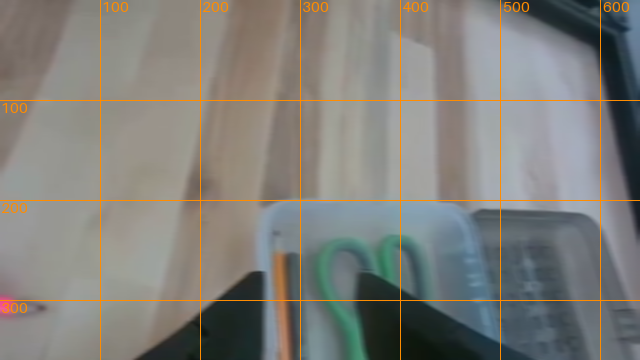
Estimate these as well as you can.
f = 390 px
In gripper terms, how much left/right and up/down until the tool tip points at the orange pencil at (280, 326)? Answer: left: 0.8 cm, then down: 7.0 cm
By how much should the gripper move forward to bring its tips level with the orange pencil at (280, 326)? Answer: ~8.0 cm
